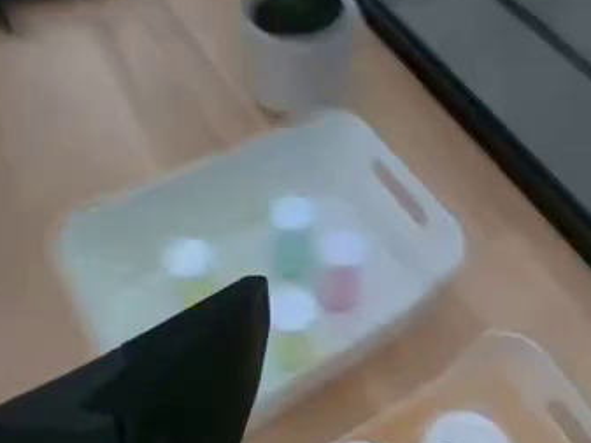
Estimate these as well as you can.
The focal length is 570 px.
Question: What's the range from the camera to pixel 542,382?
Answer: Relative to the camera, pixel 542,382 sits at a depth of 11.1 in.

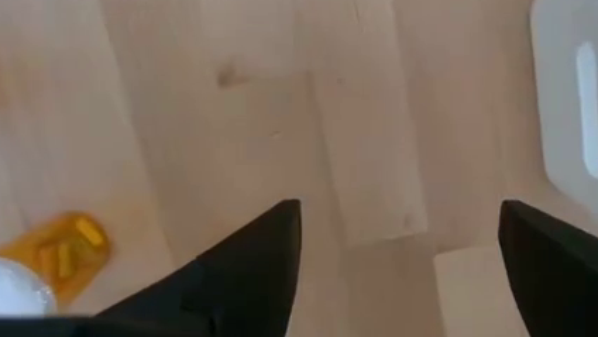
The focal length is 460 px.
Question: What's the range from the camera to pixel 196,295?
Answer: Relative to the camera, pixel 196,295 sits at a depth of 2.6 in.

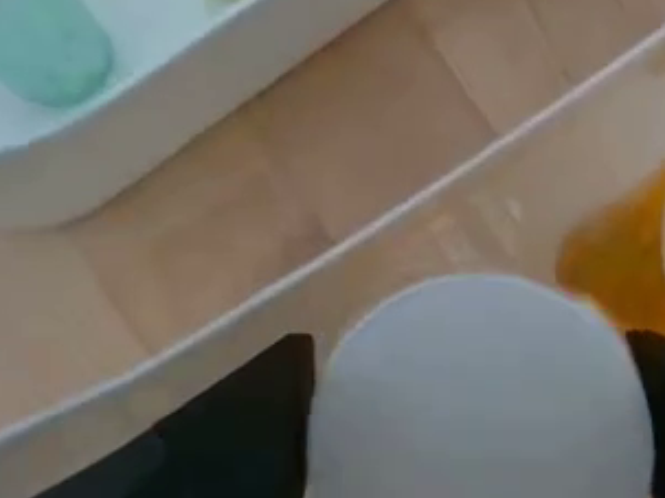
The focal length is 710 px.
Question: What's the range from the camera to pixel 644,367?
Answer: Relative to the camera, pixel 644,367 sits at a depth of 3.7 in.

